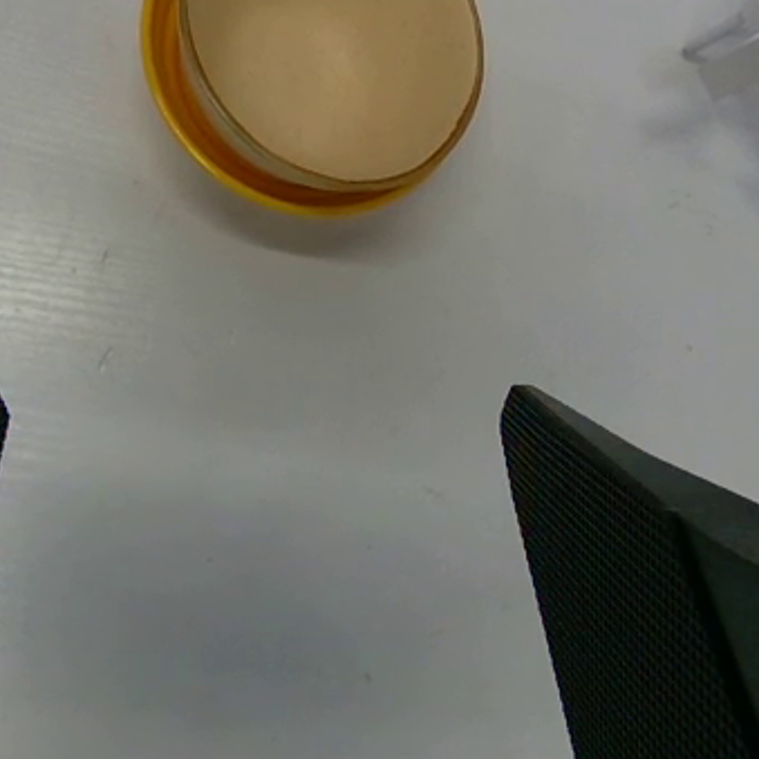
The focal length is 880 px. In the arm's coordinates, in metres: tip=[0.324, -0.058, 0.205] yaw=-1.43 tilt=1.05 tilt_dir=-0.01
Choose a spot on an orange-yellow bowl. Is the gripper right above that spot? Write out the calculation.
Orange-yellow bowl: at (330, 43)
Where the gripper would land: (141, 413)
Offset right in the image ≈ 0.067 m
Offset up in the image ≈ 0.148 m
Image right, in the arm's axes = (cos(yaw), sin(yaw)) = (cos(-1.43), sin(-1.43)) = (0.140, -0.990)
Image up, in the arm's axes = (-sin(yaw), cos(yaw)) = (0.990, 0.140)
Move = offset right × image right + offset up × image up = 0.067 × (0.140, -0.990) + 0.148 × (0.990, 0.140) = (0.156, -0.046) m
Goal = tip + move = (0.324, -0.058) + (0.156, -0.046) = (0.480, -0.104) m
Distance to move = √(0.156² + (-0.046)²) = 0.163 m
Lined up (within 0.02 m)? 0.163 ≥ 0.02, so no
